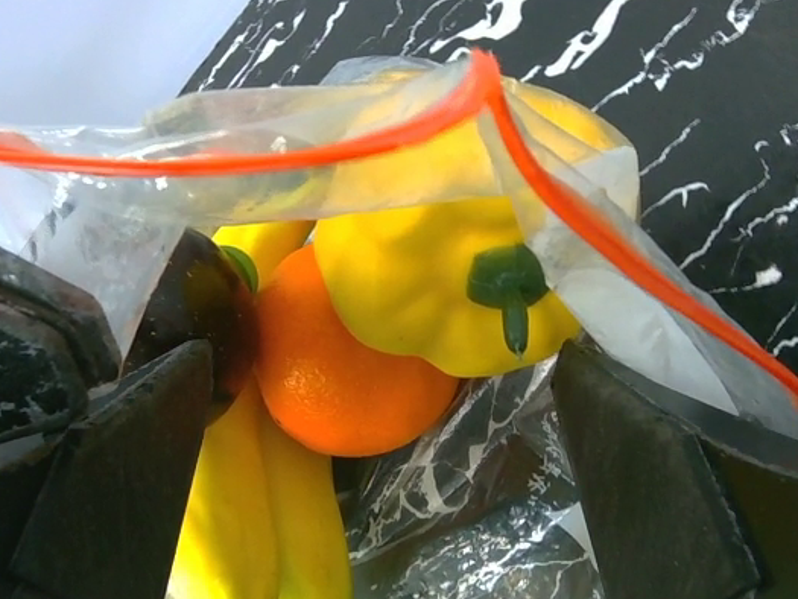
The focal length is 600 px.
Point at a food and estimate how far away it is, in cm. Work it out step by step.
Location: (350, 399)
Opposite edges: (257, 301), (409, 441)
Apparent span = √((409 − 257)² + (441 − 301)²) = 207 px
Actual span ≈ 6.4 cm
Depth = focal length × actual span / apparent span = 600 × 6.4 / 207 = 18.6 cm
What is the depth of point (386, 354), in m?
0.177
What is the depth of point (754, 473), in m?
0.069
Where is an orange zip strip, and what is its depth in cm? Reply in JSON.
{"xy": [481, 87], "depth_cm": 11.3}
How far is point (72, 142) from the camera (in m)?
0.099
